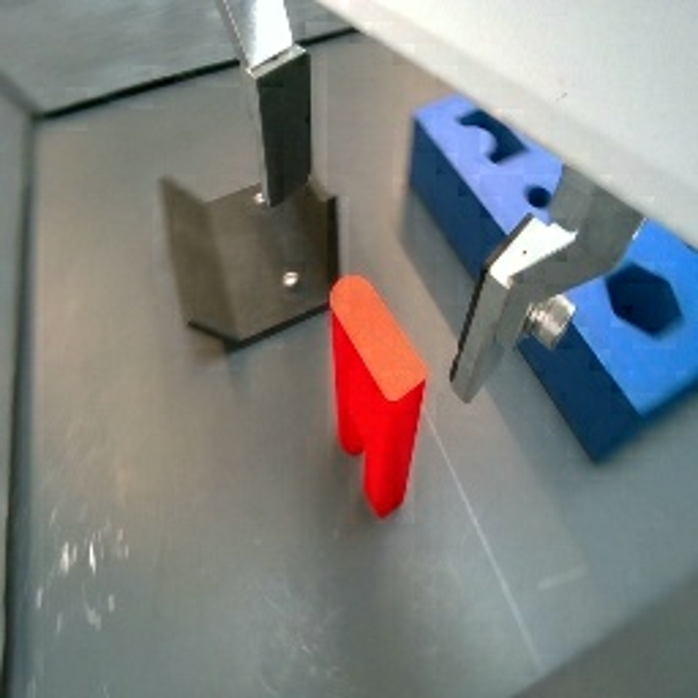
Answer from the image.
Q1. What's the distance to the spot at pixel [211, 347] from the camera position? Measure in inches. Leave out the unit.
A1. 12.0

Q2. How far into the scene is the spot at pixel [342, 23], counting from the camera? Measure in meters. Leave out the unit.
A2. 0.492

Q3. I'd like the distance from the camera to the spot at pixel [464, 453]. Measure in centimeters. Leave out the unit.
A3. 26.4

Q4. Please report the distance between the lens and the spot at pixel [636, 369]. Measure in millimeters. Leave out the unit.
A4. 228

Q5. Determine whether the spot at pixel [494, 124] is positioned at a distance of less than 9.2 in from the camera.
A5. no

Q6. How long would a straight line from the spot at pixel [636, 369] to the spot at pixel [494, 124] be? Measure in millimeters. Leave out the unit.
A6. 186

